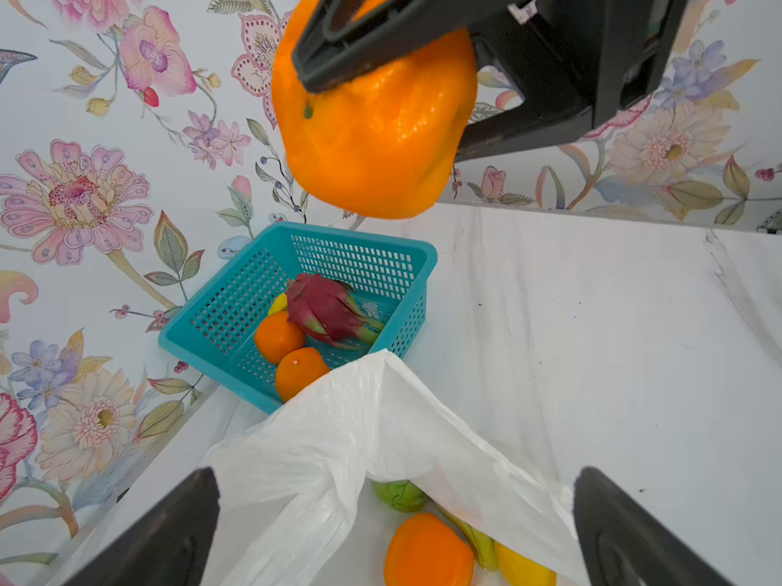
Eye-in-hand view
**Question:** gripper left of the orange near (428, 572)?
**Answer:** Yes.

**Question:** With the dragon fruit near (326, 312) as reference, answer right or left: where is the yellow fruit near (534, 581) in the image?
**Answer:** Right.

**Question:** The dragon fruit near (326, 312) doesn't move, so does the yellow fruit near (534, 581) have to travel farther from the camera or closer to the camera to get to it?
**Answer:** Farther.

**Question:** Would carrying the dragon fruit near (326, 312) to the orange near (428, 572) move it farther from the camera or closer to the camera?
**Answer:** Closer.

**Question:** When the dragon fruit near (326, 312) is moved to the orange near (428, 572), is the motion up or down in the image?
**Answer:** Down.

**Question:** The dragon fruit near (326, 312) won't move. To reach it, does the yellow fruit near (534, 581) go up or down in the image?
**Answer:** Up.

